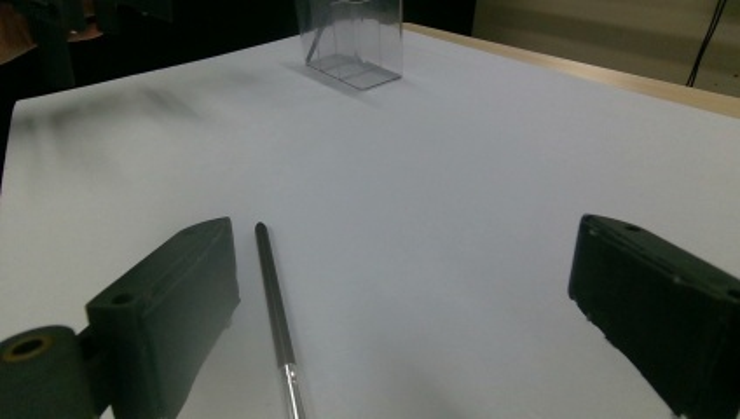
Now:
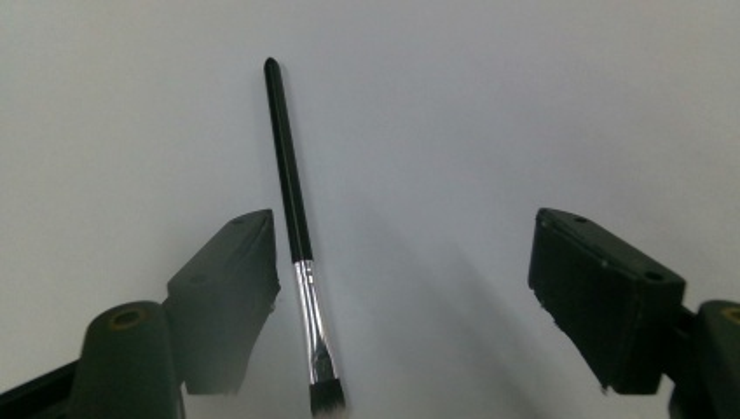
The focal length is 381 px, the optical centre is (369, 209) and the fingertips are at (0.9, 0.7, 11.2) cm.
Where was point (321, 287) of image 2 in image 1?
[303, 388]
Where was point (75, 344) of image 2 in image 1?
out of view
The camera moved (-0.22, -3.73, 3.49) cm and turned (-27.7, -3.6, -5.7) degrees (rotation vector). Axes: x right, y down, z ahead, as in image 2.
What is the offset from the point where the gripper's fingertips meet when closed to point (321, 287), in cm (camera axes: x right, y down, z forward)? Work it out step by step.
In image 1: (303, 388)
Lens distortion: small
Corrected for the turn = (303, 388) rotated by (27.7, 3.6, 5.7) degrees = (326, 186)
Parallax in y = 186 - 287 = -101 px
Pixels from centre = 186 - 209 = -23 px
Depth = (focal length * move down - pixels from centre * move ahead) / parallax = (381 * (-3.73) - (-23) * 3.49) / (-101) = (-1421.13 - (-80.27)) / (-101) = -1340.86 / (-101) = 13.3 cm
Right of the camera = (x - centre x) * depth / focal length = (321 - 369) * 13.3 / 381 = -1.7 cm
Down from the camera = (y - centre y) * depth / focal length = (287 - 209) * 13.3 / 381 = 2.7 cm
Offset = (right, down, depth) - fingertips = (-1.7, 2.7, 13.3) - (0.9, 0.7, 11.2) = (-2.6, 2.0, 2.1) cm
Between the fingers? no
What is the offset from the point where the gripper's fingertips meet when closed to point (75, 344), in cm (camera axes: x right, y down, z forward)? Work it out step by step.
In image 1: out of view, so can't triangulate
Estimated depth ≈ 13.7 cm
Right of the camera = (x - centre x) * depth / focal length = (75 - 369) * 13.7 / 381 = -10.6 cm
Down from the camera = (y - centre y) * depth / focal length = (344 - 209) * 13.7 / 381 = 4.9 cm
Offset = (right, down, depth) - fingertips = (-10.6, 4.9, 13.7) - (0.9, 0.7, 11.2) = (-11.5, 4.2, 2.5) cm
Between the fingers? no
